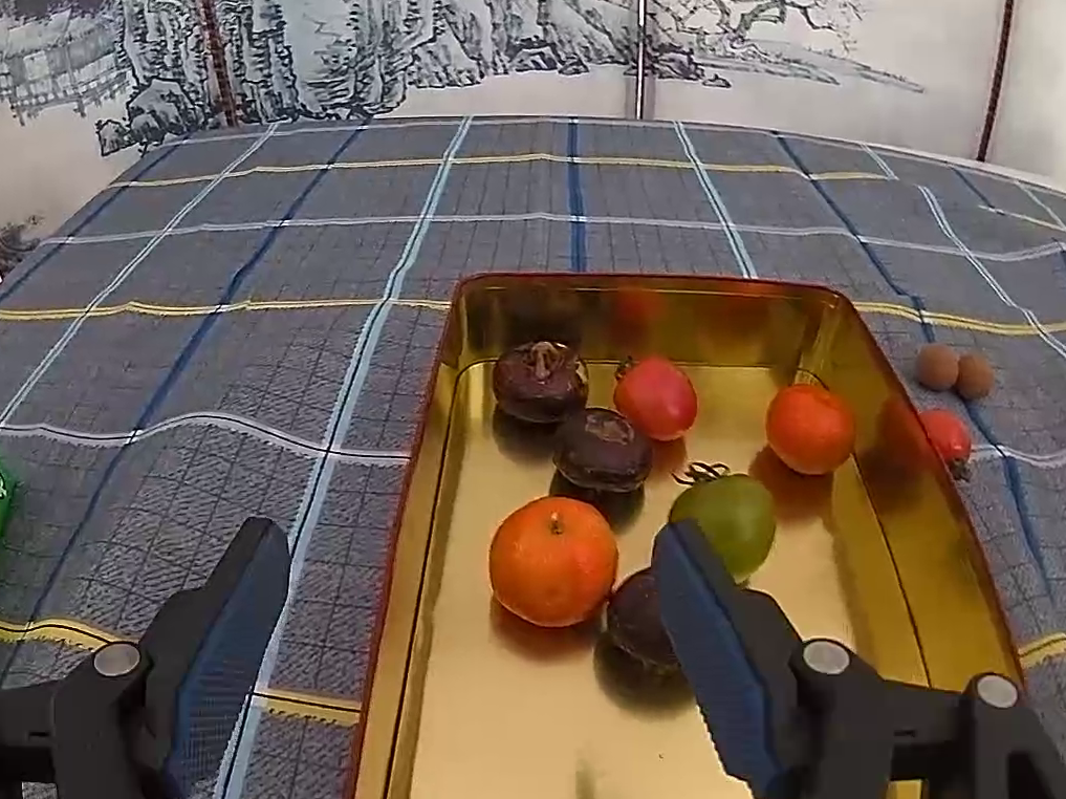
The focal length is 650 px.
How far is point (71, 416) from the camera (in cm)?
29.2
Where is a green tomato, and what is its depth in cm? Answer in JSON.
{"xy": [733, 516], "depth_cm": 19.3}
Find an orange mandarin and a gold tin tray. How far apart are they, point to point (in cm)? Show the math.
Orange mandarin: pixel (551, 560), depth ≈ 18.4 cm
Gold tin tray: pixel (948, 521), depth ≈ 16.6 cm
Difference across the image ≈ 13.4 cm
Depth difference = 18.4 - 16.6 = 1.8 cm
Total distance = sqrt(difference across the image^2 + depth difference^2) = sqrt(13.4^2 + 1.8^2) = 13.5 cm
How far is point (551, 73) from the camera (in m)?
0.693
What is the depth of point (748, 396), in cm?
27.8
